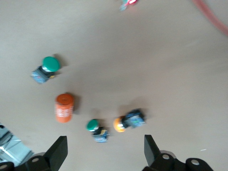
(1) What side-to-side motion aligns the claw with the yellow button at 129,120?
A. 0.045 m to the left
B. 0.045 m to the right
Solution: B. 0.045 m to the right
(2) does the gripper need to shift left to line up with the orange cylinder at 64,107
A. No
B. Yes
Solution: B. Yes
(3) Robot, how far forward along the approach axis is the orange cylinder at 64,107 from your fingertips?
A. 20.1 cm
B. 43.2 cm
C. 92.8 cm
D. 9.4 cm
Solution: A. 20.1 cm
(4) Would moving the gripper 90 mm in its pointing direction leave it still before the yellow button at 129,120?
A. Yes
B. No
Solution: A. Yes
